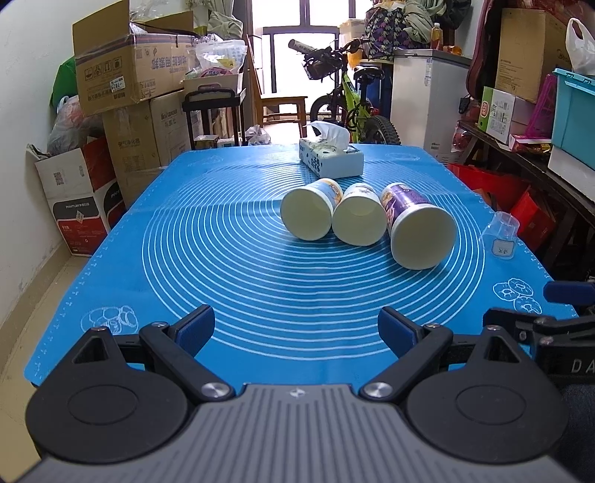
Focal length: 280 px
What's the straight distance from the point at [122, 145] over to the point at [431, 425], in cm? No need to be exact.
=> Around 109 centimetres.
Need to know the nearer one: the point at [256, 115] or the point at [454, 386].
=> The point at [454, 386], I think.
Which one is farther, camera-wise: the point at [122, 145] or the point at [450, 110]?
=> The point at [450, 110] lies farther out.
